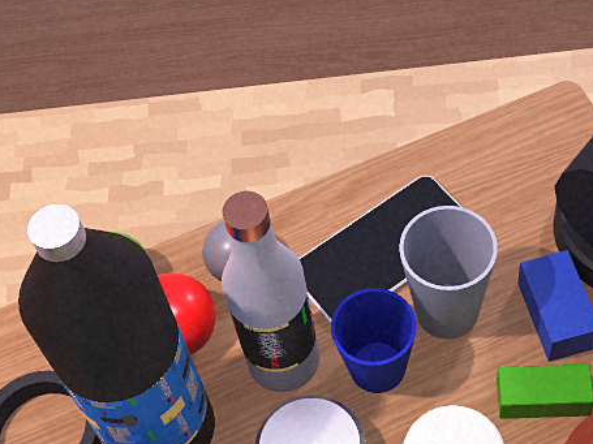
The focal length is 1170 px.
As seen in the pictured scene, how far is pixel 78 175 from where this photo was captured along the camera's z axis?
1.093m

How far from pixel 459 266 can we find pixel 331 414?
0.542 feet

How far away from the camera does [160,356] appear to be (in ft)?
2.577

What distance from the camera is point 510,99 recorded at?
108.9 cm

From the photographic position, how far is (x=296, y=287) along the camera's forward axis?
84.2 cm

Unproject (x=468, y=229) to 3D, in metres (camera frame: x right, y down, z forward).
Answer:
(0.136, 0.006, 0.917)

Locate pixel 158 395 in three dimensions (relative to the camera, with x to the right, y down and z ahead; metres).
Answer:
(-0.094, 0.119, 0.814)

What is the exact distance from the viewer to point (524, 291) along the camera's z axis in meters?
0.966

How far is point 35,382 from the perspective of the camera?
95.7 centimetres

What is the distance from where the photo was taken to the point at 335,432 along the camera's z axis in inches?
35.26

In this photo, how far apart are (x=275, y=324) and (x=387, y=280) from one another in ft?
0.543

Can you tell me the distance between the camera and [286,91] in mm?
1120

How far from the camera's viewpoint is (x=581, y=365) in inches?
35.81

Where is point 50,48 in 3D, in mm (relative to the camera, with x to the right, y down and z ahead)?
(-446, -315, 2146)
